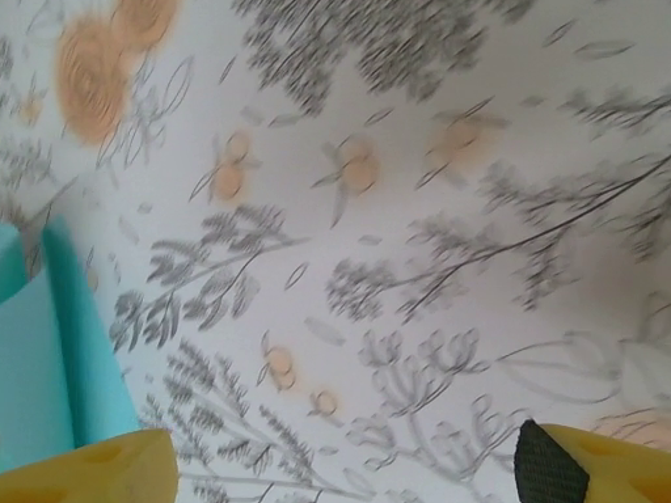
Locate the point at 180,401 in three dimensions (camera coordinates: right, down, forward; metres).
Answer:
(-0.059, 0.057, 0.194)

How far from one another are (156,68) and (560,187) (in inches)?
5.31

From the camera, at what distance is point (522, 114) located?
0.375ft

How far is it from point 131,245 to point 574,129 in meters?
0.157

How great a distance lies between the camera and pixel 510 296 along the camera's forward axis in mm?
122

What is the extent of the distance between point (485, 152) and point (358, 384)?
0.075 metres

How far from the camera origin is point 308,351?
0.157 m

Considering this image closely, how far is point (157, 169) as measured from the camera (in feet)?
0.593

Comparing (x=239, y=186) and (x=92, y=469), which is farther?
(x=239, y=186)

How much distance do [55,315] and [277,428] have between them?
4.88 inches

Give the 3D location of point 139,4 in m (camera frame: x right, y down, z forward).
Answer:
(-0.066, -0.084, 0.173)

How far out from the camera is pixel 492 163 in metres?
0.119

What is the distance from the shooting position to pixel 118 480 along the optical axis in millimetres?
71

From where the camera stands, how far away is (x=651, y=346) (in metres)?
0.107

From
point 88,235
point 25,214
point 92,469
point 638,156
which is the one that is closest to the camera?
point 92,469

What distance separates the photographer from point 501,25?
0.373ft

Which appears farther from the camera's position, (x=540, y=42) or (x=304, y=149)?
(x=304, y=149)
